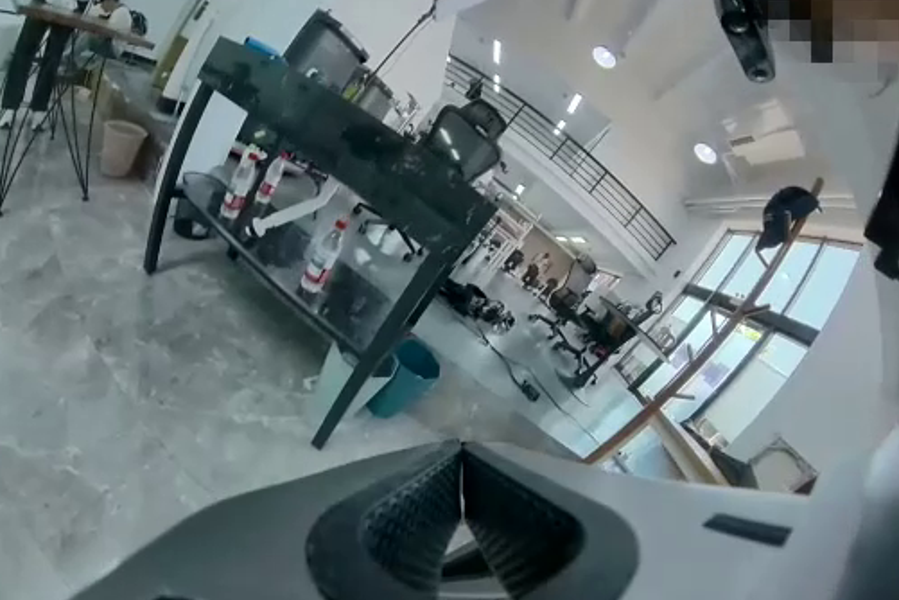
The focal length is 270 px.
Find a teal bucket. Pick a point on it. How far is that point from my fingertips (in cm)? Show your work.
Where the fingertips would meet: at (477, 431), depth ≈ 11.0 cm
Teal bucket: at (386, 405), depth ≈ 100.2 cm
Forward = object depth − fingertip depth = 100.2 − 11.0 = 89.2 cm
Right of the fingertips ≈ -28.9 cm
Down from the fingertips ≈ 32.7 cm
Straight-line distance = √(forward² + right² + down²) = √(89.2² + (-28.9)² + 32.7²) = 99.3 cm
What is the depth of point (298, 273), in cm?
78.1
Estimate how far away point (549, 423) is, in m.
1.308
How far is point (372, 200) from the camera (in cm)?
50.8
